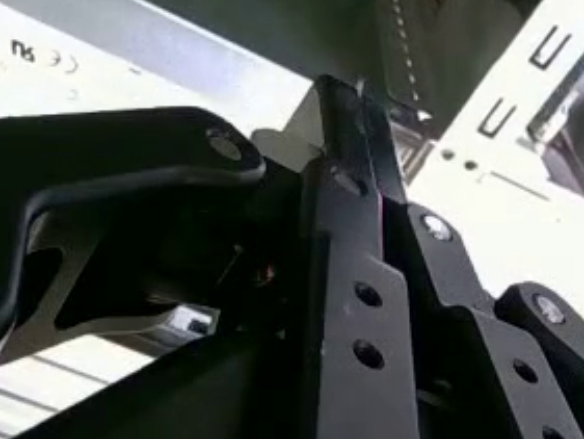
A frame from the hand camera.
The camera sees the point at x=466, y=415 at a depth of 0.091 meters.
The distance from the camera to the point at x=466, y=169 is 0.213 meters.
In camera coordinates, the point at x=44, y=63 has a depth of 0.215 meters.
Along the camera's viewing axis, the point at x=422, y=198 is 0.218 meters out.
